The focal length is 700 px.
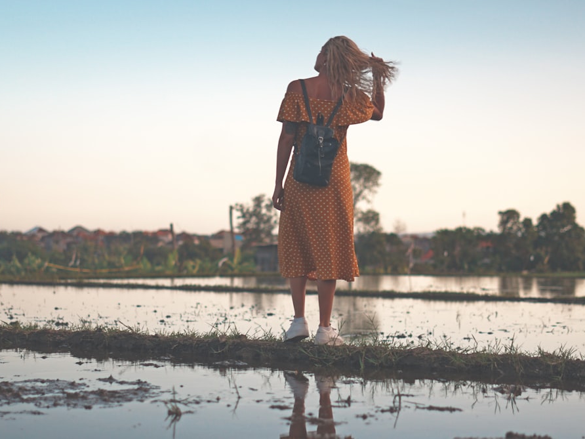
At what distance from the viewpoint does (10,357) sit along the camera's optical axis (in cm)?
441

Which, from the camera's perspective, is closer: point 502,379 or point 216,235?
point 502,379

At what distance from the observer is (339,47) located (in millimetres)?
4454

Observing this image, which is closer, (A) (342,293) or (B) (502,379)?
(B) (502,379)

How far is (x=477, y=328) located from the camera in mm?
7353

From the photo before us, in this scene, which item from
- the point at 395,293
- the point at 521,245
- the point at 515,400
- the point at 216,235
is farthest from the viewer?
the point at 216,235

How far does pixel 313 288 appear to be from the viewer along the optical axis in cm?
1774

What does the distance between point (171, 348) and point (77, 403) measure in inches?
64.4

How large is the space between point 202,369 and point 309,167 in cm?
138

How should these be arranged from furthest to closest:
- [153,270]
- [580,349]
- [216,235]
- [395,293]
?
[216,235] > [153,270] > [395,293] > [580,349]

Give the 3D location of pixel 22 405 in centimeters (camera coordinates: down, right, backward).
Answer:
(79, -115, -297)

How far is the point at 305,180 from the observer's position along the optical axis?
436 cm

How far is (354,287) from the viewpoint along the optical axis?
55.1ft

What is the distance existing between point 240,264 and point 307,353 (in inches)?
1046

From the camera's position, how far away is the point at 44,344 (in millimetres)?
4995

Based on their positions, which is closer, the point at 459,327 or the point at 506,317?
the point at 459,327

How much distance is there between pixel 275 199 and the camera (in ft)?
15.2

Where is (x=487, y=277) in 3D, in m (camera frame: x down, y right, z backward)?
(2.15, 7.20, -25.72)

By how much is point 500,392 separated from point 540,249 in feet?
101

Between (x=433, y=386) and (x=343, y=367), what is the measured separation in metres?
0.66

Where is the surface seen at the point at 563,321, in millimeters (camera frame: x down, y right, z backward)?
(1239, 3297, -8502)

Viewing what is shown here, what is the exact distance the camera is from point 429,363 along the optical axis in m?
4.08

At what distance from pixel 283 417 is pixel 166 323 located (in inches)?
186
